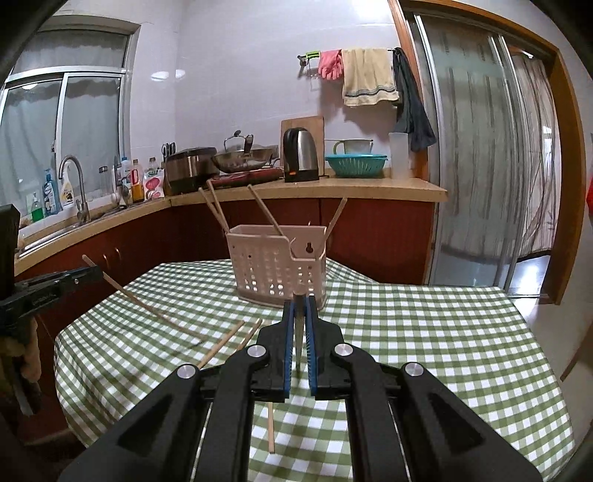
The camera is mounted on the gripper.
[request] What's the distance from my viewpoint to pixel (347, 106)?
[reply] about 105 centimeters
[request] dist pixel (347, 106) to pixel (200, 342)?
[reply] about 125 centimeters
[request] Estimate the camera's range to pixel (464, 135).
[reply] about 104 centimeters
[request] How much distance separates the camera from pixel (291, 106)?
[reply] about 114 centimeters
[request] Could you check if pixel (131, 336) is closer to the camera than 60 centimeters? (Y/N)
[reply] Y
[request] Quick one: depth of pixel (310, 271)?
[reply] about 38 centimeters
